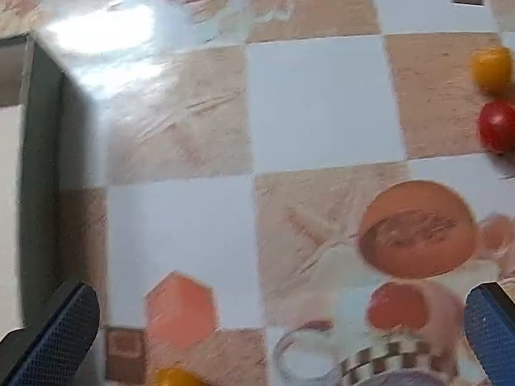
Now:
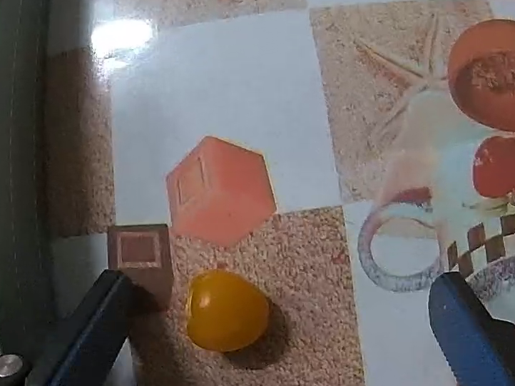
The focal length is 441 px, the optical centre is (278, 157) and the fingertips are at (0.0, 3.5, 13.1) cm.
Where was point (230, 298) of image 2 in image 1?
[181, 383]
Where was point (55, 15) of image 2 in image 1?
[63, 155]
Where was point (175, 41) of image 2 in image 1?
[151, 194]
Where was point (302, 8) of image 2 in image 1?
[248, 174]
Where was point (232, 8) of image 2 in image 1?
[195, 170]
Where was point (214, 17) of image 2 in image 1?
[181, 176]
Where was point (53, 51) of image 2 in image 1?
[63, 188]
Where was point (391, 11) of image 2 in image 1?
[318, 178]
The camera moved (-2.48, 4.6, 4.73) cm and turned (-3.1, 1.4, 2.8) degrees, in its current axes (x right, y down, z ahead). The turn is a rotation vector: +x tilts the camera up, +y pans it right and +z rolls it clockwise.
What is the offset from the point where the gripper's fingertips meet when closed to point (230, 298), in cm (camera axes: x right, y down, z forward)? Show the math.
Same point in image 1: (181, 383)
Lens distortion: too large to triangulate
Estimated depth ≈ 10.3 cm
Right of the camera = (x - centre x) × depth / focal length = (230 - 278) × 10.3 / 441 = -1.1 cm
Down from the camera = (y - centre y) × depth / focal length = (298 - 157) × 10.3 / 441 = 3.3 cm
From the fingertips = (right, down, depth) - fingertips = (-1.1, 3.3, 10.3) - (0.0, 3.5, 13.1) = (-1.1, -0.2, -2.8) cm
Would closing now pinch that exact spot? maybe
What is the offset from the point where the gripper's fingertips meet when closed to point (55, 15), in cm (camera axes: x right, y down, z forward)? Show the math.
Same point in image 1: (63, 155)
Lens distortion: too large to triangulate
Estimated depth ≈ 14.1 cm
Right of the camera ≈ -8.2 cm
Down from the camera ≈ -5.2 cm
From the fingertips = (right, down, depth) - fingertips = (-8.2, -5.2, 14.1) - (0.0, 3.5, 13.1) = (-8.2, -8.7, 1.0) cm
Would closing now pinch that exact spot? no
